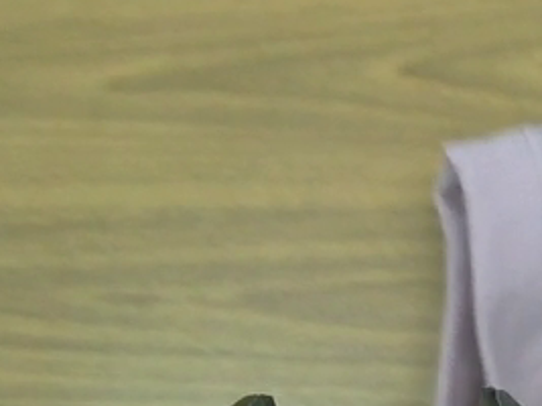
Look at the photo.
Operator: Report the depth value at the surface at <396, 197>. Use centimeters. Number only.
Robot: 24.3
Operator: In this picture, how far from the camera is the surface at <98, 7> (centimeters)? Number only.
Robot: 29.3
Operator: What's the distance from my viewpoint to the surface at <31, 191> (centimeters)? Number only.
Robot: 27.9
Operator: need distance the surface at <333, 222> to the surface at <396, 197>
Use centimeters. Number only.
Robot: 2.0
Operator: Looking at this photo, what's the depth of the surface at <165, 195> (centimeters)? Number only.
Robot: 26.5
Operator: i need the depth for the surface at <173, 331>
Use centimeters. Number only.
Robot: 25.0
Operator: Measure how far the surface at <165, 195> and the surface at <31, 191> are from each other. Use centimeters. Number only.
Robot: 4.6
